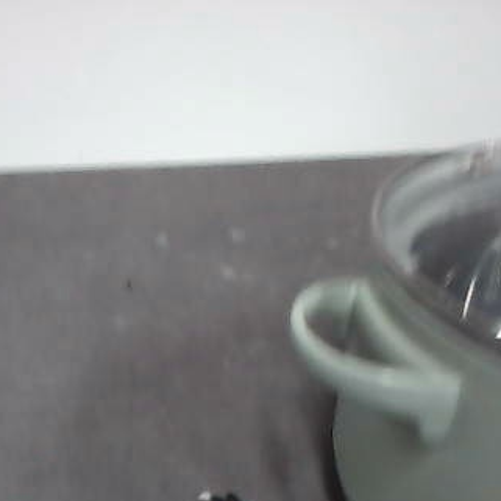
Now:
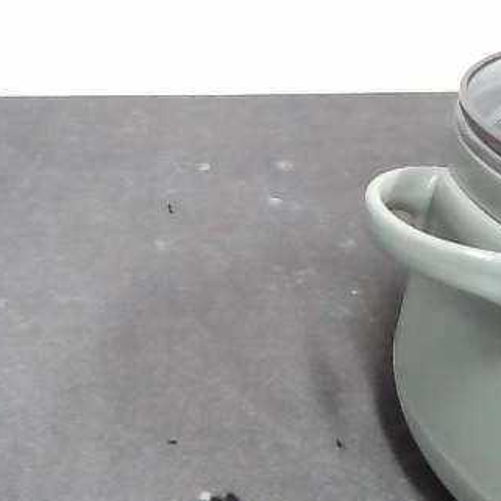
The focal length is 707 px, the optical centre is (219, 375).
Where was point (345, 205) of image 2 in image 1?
[294, 276]
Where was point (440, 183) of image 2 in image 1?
[358, 299]
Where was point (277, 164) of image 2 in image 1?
[230, 235]
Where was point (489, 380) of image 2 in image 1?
[408, 471]
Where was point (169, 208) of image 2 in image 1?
[128, 284]
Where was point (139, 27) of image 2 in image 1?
[96, 104]
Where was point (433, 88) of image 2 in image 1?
[378, 150]
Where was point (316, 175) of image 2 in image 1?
[266, 246]
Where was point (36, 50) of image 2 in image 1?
out of view
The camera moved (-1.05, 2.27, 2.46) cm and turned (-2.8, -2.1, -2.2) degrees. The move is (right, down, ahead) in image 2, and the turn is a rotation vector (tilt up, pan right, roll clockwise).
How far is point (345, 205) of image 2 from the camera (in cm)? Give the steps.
Match in image 1: (294, 276)
Lens distortion: small
With the camera's turn undone = (294, 276) rotated by (2.8, 2.1, 2.2) degrees = (325, 243)
Disparity in y = 243 - 205 = 38 px
Pixels from centre = 243 - 375 = -132 px
Depth = (focal length * move down - pixels from centre * move ahead) / disparity = (707 * 2.27 - (-132) * 2.46) / 38 = (1604.89 - (-324.72)) / 38 = 1929.61 / 38 = 50.8 cm
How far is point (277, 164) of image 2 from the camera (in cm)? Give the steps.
Match in image 1: (230, 235)
Lens distortion: small
With the camera's turn undone = (230, 235) rotated by (2.8, 2.1, 2.2) degrees = (262, 200)
Disparity in y = 200 - 164 = 36 px
Pixels from centre = 200 - 375 = -175 px
Depth = (focal length * move down - pixels from centre * move ahead) / disparity = (707 * 2.27 - (-175) * 2.46) / 36 = (1604.89 - (-430.5)) / 36 = 2035.39 / 36 = 56.5 cm
